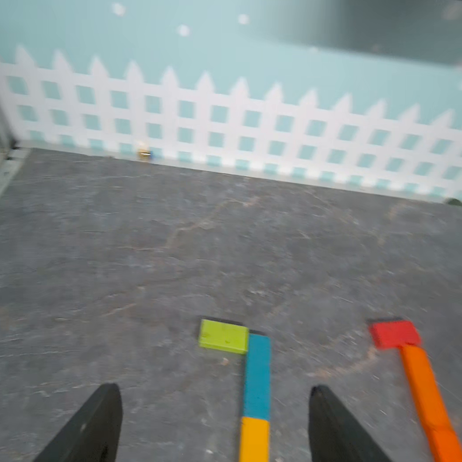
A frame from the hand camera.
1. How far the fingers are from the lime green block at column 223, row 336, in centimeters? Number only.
29.3
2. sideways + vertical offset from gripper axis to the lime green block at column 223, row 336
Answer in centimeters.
right: 1.7, down: 19.1
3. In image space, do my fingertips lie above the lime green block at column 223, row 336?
no
